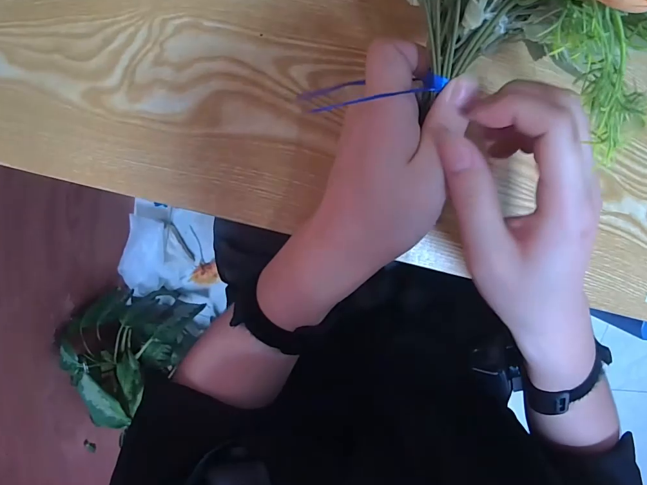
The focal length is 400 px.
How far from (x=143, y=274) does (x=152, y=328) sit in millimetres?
140

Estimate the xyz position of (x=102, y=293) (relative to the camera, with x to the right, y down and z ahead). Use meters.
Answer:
(-0.603, 0.133, 0.952)

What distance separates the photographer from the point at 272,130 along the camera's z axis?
0.927 ft

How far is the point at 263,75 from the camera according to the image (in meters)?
0.276

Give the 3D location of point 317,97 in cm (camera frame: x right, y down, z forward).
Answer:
(-0.5, -9.2, 24.0)

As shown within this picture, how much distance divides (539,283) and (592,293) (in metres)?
0.194

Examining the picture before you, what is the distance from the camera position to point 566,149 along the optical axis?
14.4 cm

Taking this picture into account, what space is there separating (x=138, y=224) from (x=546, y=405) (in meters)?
1.007

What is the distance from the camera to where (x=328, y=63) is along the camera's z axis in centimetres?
27.2

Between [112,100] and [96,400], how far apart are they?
0.783m

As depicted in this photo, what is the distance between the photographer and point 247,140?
286mm

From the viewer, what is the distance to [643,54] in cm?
25.2

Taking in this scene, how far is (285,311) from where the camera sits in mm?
249

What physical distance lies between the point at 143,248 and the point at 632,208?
39.69 inches

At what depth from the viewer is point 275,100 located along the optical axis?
27.9 centimetres

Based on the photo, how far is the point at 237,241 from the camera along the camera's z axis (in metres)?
0.500

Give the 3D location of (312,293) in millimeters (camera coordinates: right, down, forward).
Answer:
(-7, 31, 241)
